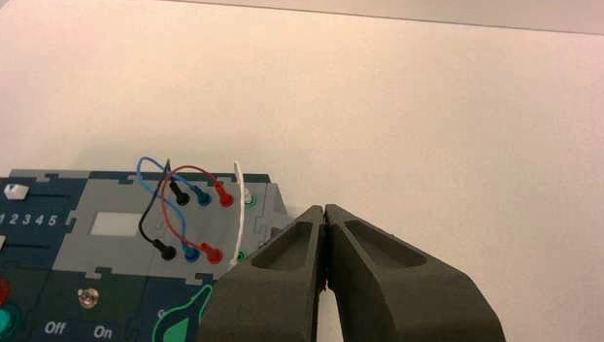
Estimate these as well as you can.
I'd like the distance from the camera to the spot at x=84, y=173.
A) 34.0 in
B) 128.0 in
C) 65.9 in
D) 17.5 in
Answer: D) 17.5 in
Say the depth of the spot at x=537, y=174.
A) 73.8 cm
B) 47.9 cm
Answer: B) 47.9 cm
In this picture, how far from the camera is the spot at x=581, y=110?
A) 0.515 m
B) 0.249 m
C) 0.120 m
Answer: A) 0.515 m
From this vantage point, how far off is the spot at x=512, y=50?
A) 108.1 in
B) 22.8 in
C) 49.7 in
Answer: B) 22.8 in
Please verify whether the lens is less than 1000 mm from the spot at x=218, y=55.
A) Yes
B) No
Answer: A) Yes
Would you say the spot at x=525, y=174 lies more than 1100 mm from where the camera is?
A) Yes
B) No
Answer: B) No
